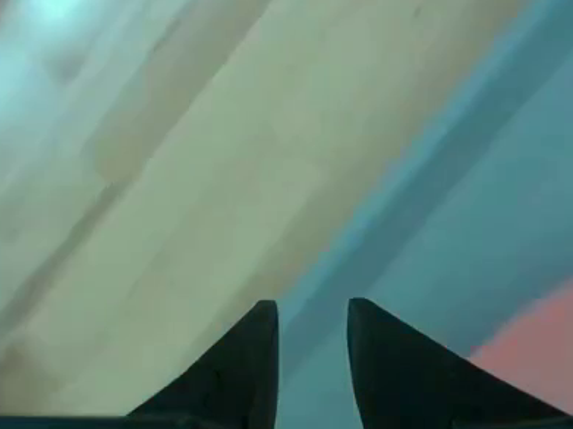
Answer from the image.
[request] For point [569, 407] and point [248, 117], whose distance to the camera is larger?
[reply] Point [248, 117].
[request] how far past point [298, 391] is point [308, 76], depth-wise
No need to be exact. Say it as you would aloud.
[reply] Five centimetres.
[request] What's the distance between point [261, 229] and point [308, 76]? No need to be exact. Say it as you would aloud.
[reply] Nine centimetres.
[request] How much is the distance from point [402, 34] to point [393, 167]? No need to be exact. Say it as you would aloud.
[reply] Seven centimetres.
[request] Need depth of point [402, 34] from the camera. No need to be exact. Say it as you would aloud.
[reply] Twenty-four centimetres.
